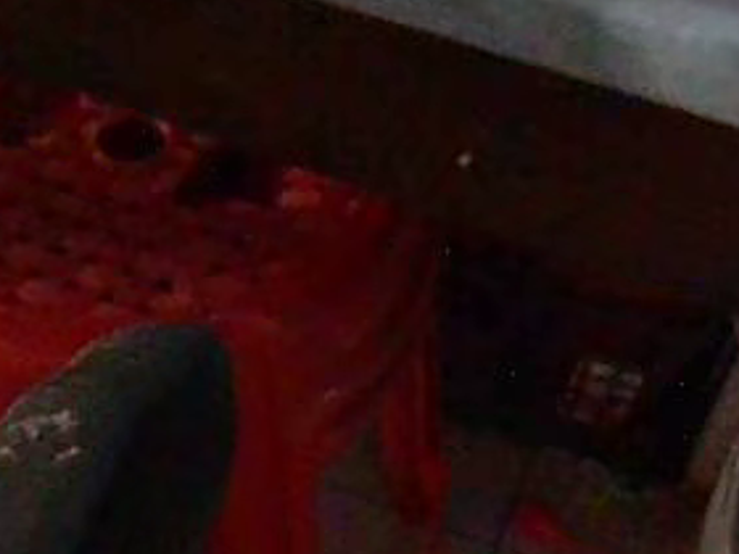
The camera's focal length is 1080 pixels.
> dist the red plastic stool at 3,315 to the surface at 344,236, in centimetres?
Around 15.0 cm.
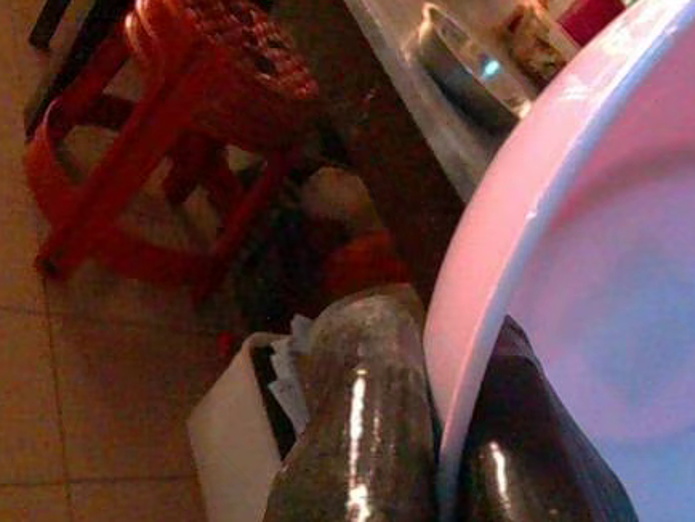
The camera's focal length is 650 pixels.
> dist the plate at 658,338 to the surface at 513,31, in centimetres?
Around 85.2 cm.
